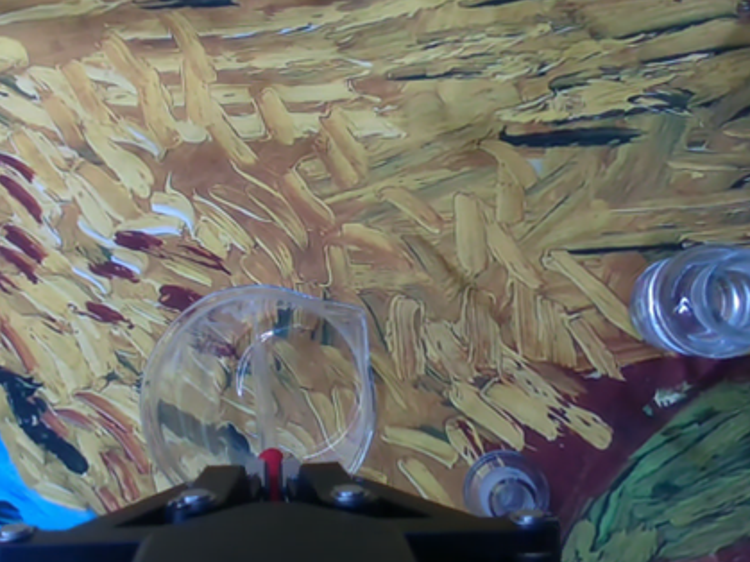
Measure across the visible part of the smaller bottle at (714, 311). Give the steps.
Actual size ≈ 4.4 cm
Edges: (714, 246), (714, 357)
Size in the image = 357 − 246 = 111 px
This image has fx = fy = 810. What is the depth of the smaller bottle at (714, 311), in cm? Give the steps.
Distance = focal length × actual size / size in the image = 810 × 4.4 / 111 = 32.1 cm
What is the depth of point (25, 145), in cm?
42.9
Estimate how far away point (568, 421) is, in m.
0.38
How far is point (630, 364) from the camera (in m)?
0.38
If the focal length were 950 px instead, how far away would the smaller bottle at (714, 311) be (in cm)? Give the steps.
Distance = focal length × actual size / size in the image = 950 × 4.4 / 111 = 37.7 cm
